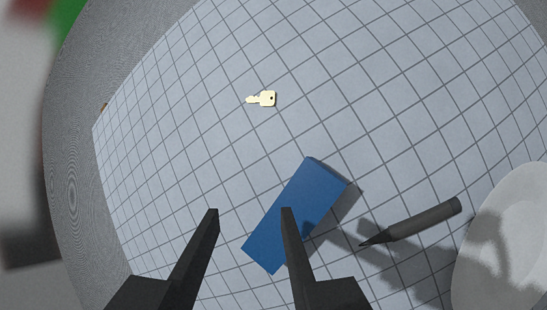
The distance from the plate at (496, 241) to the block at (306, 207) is 0.232m.
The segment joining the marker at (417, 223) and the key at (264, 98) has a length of 0.212m.
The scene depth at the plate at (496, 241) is 0.146m.
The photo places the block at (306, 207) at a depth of 0.202m.
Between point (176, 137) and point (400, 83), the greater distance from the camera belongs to point (176, 137).
